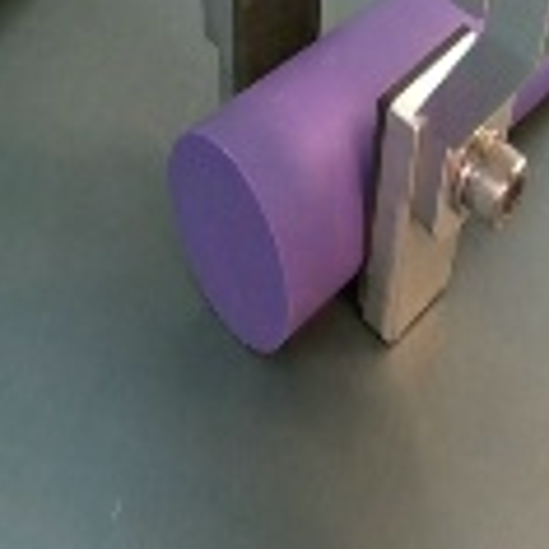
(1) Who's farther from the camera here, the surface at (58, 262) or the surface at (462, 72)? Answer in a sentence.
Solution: Seen from the camera, of the surface at (58, 262) and the surface at (462, 72) the further one is the surface at (58, 262).
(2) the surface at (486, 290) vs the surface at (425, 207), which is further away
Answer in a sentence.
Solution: Of the two, the surface at (486, 290) and the surface at (425, 207), the farther is the surface at (486, 290).
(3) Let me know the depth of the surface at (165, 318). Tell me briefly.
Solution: The depth of the surface at (165, 318) is 141 mm.
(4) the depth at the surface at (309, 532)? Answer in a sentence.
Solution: From the lens, the surface at (309, 532) is about 118 mm away.
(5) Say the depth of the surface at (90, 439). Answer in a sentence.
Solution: From the viewpoint of this photo, the surface at (90, 439) is 126 mm away.
